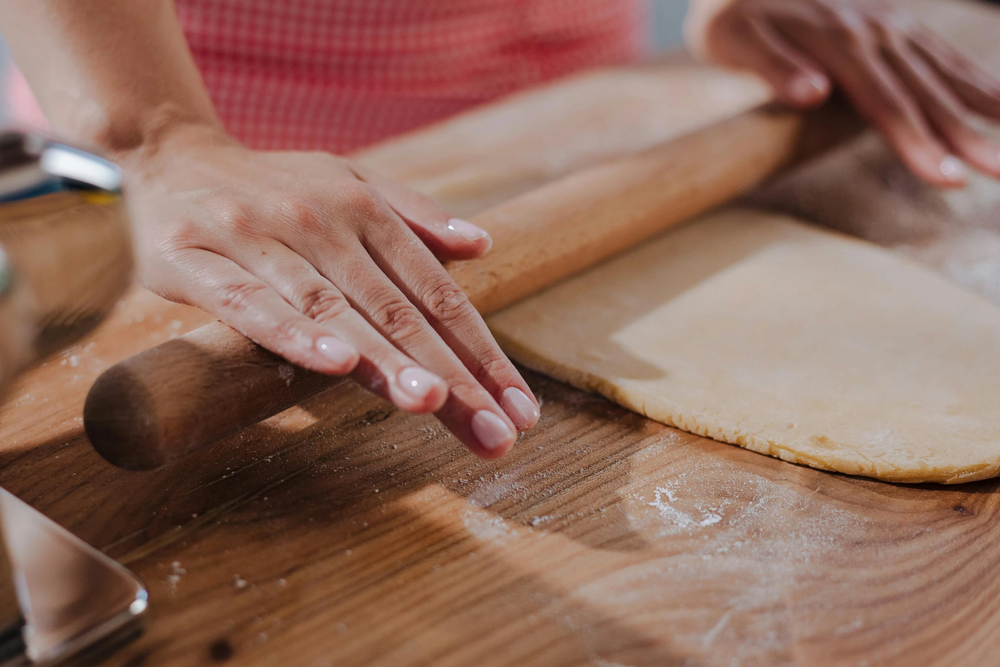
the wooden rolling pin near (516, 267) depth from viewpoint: 461 mm
